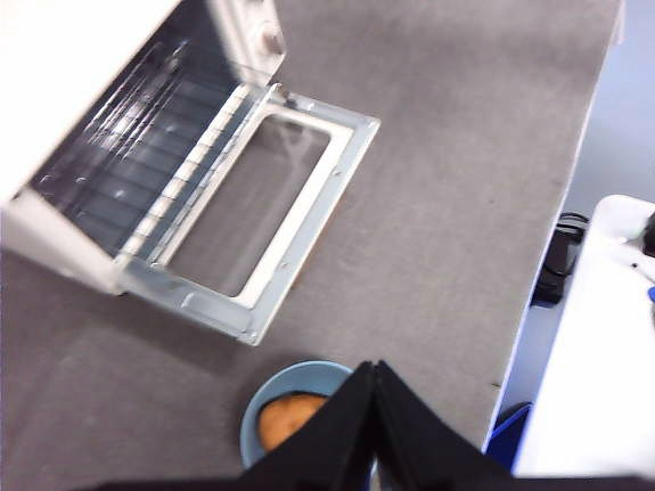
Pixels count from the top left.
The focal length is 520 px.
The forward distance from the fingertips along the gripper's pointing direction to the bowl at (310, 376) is 301 millimetres.
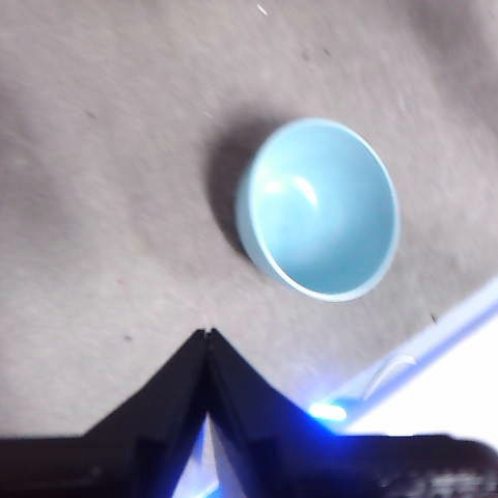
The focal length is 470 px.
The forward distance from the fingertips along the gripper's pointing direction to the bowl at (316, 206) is 243 millimetres.
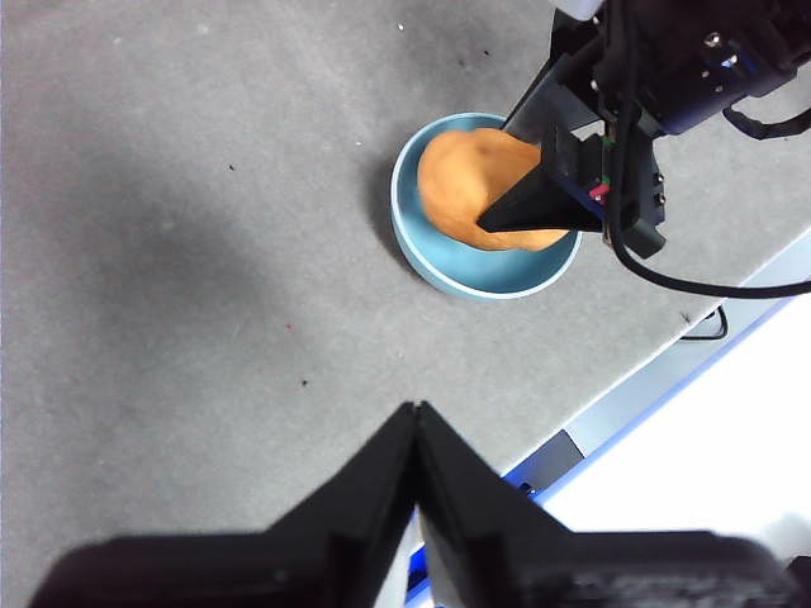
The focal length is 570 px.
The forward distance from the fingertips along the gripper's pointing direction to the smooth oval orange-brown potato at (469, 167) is 207 millimetres.
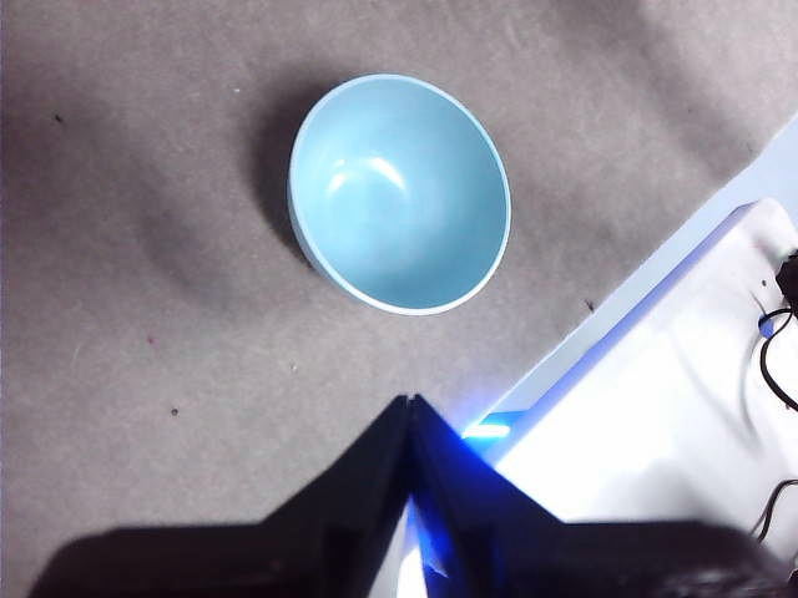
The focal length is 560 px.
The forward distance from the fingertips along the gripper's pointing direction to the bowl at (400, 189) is 225 millimetres.
